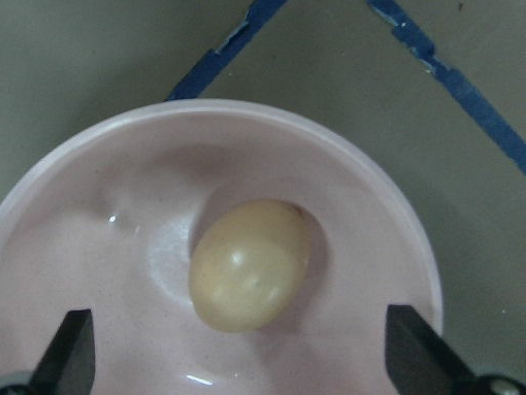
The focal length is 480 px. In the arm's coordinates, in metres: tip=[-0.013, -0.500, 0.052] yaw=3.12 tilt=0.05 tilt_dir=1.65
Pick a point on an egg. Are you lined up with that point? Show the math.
Egg: at (250, 260)
Where the gripper would land: (231, 291)
Error right in the image ≈ 0.007 m
Error up in the image ≈ 0.011 m
Image right, in the arm's axes = (cos(yaw), sin(yaw)) = (cos(3.12), sin(3.12)) = (-1.000, 0.022)
Image up, in the arm's axes = (-sin(yaw), cos(yaw)) = (-0.022, -1.000)
Move = error right * image right + error up * image up = 0.007 * (-1.000, 0.022) + 0.011 * (-0.022, -1.000) = (-0.007, -0.011) m
Goal = tip + move = (-0.013, -0.500) + (-0.007, -0.011) = (-0.020, -0.511) m
Length of the move = sqrt((-0.007)^2 + (-0.011)^2) = 0.013 m
Lined up (within 0.02 m)? 0.013 < 0.02, so yes
